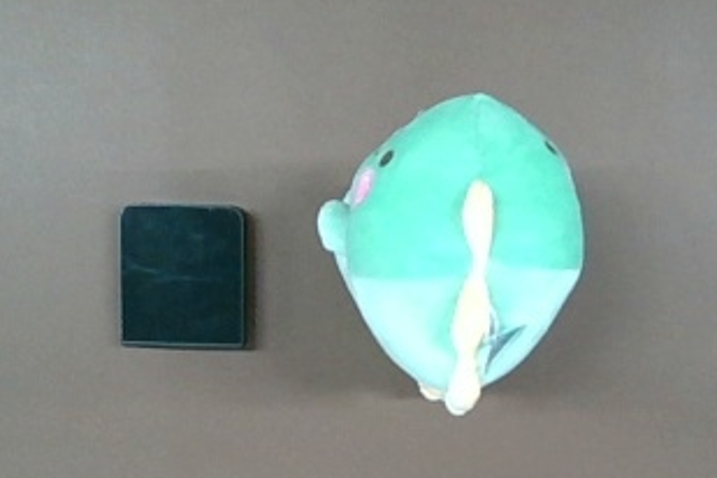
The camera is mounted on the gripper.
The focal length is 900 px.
Does the width of the green plush at pixel (453, 235) exceed 60 mm? Return a boolean.
true
What is the depth value of the green plush at pixel (453, 235) (millimetres)? Tell me briefly.
The camera is 355 mm from the green plush at pixel (453, 235).
